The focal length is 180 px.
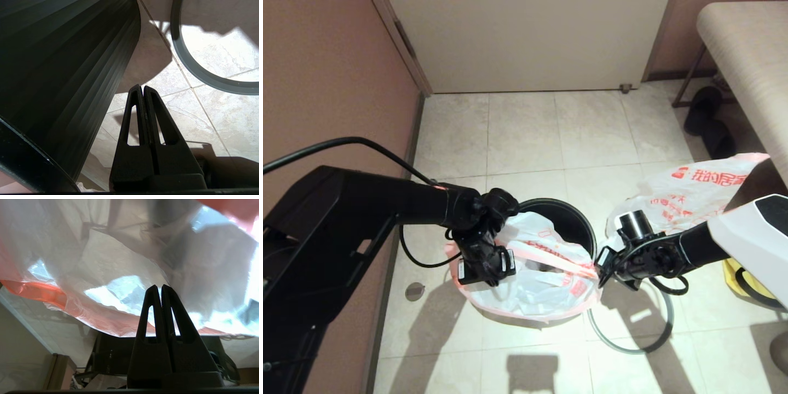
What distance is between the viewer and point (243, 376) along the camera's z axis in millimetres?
1009

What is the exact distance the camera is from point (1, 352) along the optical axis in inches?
25.91

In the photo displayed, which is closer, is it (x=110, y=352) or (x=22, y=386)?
(x=110, y=352)

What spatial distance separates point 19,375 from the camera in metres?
0.743

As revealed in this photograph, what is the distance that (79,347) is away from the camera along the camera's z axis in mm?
894

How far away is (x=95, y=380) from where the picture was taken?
0.517 m

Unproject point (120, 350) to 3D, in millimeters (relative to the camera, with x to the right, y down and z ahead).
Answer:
(-22, 146, 472)

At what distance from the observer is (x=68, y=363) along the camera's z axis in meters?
1.002

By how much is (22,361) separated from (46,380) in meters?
0.219

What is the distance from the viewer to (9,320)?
2.305ft

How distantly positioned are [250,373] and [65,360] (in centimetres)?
111.5

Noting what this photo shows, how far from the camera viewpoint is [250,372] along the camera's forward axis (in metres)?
1.027

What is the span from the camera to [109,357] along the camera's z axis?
47.8cm

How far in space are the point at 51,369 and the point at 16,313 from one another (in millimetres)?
392

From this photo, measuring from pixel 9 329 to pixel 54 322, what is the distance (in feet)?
0.501

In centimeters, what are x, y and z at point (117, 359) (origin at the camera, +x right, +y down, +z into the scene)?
(-3.2, 16.5, 45.9)

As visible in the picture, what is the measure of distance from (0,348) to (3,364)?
2.57 inches

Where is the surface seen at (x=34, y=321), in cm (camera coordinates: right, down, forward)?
(-40.5, 10.9, 78.7)

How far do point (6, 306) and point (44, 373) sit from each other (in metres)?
0.409

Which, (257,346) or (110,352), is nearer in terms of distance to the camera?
(110,352)
